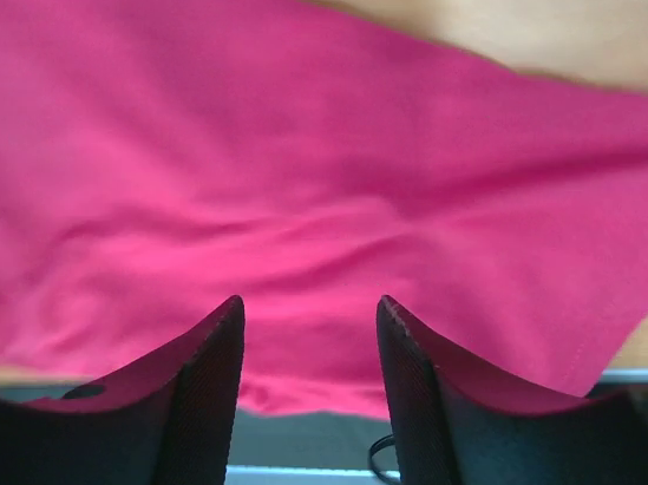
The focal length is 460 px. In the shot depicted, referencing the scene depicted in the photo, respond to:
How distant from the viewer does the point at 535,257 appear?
0.210 meters

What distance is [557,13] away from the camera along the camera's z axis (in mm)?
147

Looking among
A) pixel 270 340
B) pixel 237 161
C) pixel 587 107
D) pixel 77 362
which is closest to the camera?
pixel 587 107

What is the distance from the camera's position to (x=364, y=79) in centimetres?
16.7

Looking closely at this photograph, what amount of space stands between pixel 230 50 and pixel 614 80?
0.135 meters

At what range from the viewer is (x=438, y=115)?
6.78 inches

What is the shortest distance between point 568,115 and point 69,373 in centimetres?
34.6

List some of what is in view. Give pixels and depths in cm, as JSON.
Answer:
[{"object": "t-shirt", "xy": [296, 165], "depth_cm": 19.4}]

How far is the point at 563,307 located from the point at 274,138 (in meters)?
0.163

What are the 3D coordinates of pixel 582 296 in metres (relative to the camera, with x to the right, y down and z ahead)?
(0.125, 0.026, 0.222)

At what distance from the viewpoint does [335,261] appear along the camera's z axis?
0.226m

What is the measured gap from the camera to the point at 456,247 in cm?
21.2

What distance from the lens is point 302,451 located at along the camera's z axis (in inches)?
13.78

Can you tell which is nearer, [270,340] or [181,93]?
[181,93]

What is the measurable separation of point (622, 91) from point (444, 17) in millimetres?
68

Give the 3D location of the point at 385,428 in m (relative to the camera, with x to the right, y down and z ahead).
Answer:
(0.042, 0.128, 0.312)

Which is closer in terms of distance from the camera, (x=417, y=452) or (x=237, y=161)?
(x=417, y=452)

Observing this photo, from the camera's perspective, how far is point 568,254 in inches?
8.14
